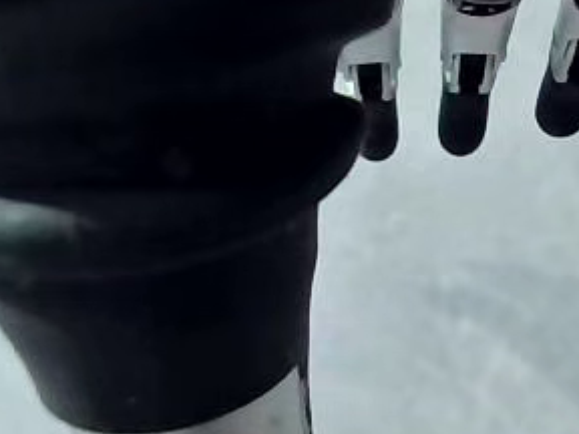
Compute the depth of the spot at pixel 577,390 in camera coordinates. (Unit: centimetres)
The camera sees the spot at pixel 577,390 at a depth of 21.9 centimetres.

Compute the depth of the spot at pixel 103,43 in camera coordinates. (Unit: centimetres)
The spot at pixel 103,43 appears at a camera distance of 4.7 centimetres.

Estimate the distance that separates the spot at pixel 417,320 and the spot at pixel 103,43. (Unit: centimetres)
Taking depth into account, the spot at pixel 417,320 and the spot at pixel 103,43 are 20.2 centimetres apart.

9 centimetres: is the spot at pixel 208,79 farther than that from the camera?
no

